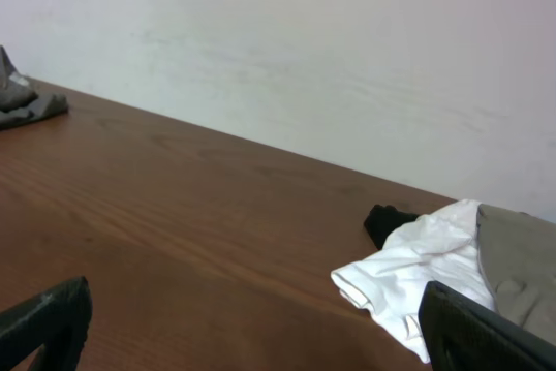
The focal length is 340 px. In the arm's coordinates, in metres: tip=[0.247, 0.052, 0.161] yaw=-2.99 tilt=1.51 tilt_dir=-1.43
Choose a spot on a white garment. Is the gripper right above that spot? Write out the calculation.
White garment: pixel (413, 270)
Where the gripper would land: below the image
Offset right in the image: about 0.184 m
Offset up in the image: about 0.198 m
Image right, in the arm's axes = (cos(yaw), sin(yaw)) = (cos(-2.99), sin(-2.99)) = (-0.989, -0.151)
Image up, in the arm's axes = (-sin(yaw), cos(yaw)) = (0.151, -0.989)
Move = offset right * image right + offset up * image up = 0.184 * (-0.989, -0.151) + 0.198 * (0.151, -0.989) = (-0.152, -0.224) m
Goal = tip + move = (0.247, 0.052) + (-0.152, -0.224) = (0.095, -0.172) m
Length of the move = sqrt((-0.152)^2 + (-0.224)^2) = 0.271 m
Lined up (within 0.02 m)? 0.271 >= 0.02, so no
